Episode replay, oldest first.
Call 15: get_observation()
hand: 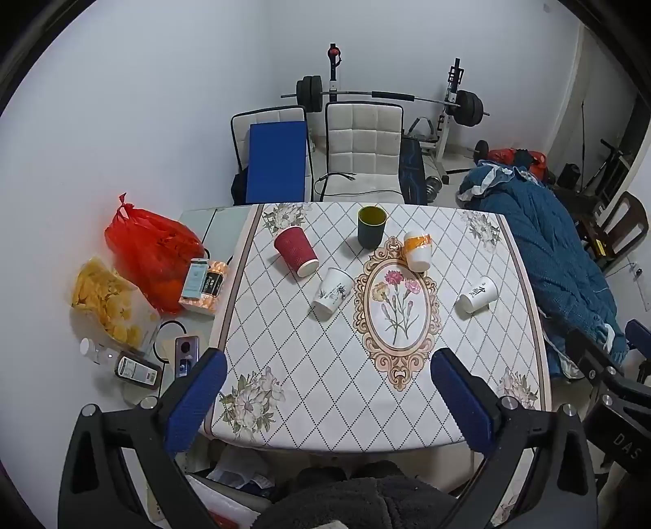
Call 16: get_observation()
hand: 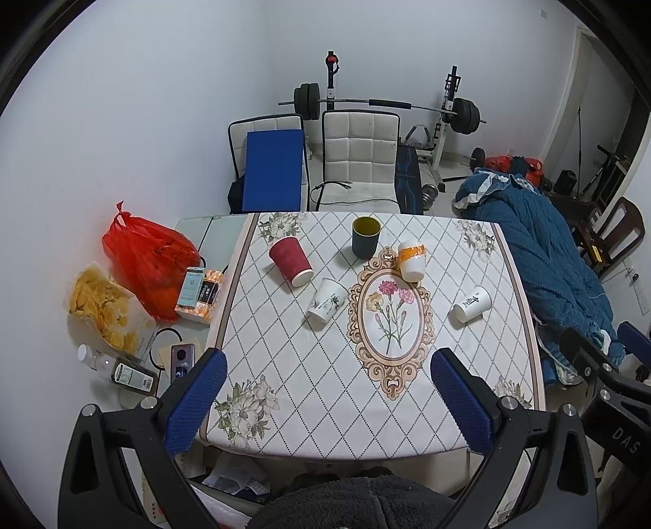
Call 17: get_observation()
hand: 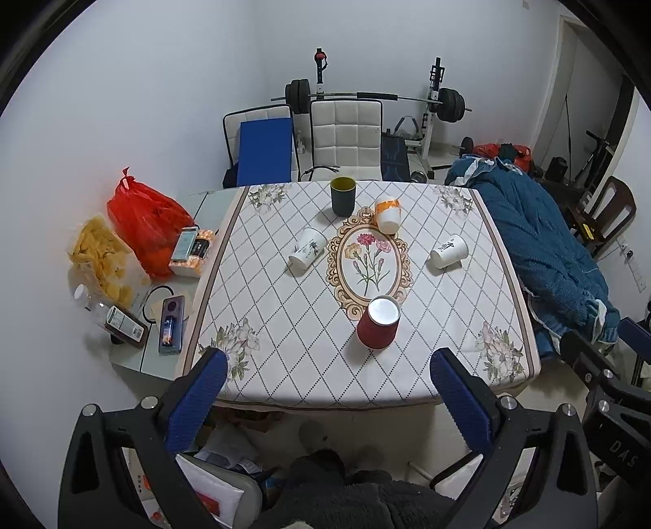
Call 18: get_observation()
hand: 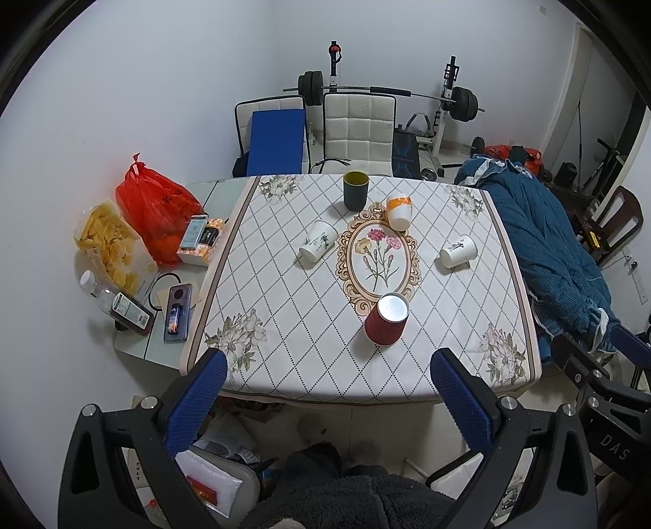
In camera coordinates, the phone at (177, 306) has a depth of 56.3 centimeters.
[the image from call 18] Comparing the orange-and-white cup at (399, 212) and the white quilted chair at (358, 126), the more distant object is the white quilted chair.
